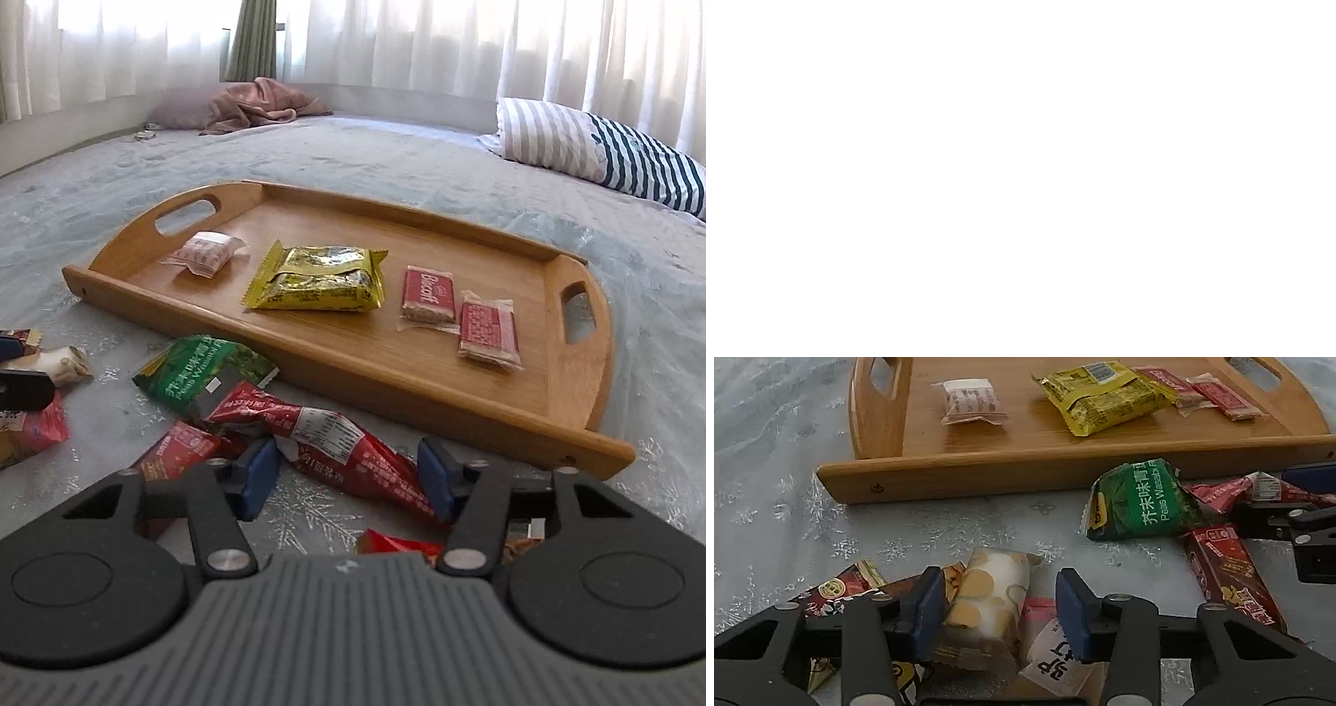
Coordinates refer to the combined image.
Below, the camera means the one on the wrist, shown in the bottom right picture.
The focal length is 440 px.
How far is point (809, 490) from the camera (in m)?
0.23
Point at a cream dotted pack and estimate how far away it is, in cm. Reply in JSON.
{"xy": [986, 608], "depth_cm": 14.7}
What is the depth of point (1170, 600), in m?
0.18
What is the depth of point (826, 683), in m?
0.14
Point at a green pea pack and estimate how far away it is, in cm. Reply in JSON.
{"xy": [1142, 500], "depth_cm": 21.2}
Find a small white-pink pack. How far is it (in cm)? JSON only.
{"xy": [970, 401], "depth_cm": 27.6}
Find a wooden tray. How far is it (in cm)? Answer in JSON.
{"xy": [1006, 474], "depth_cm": 22.9}
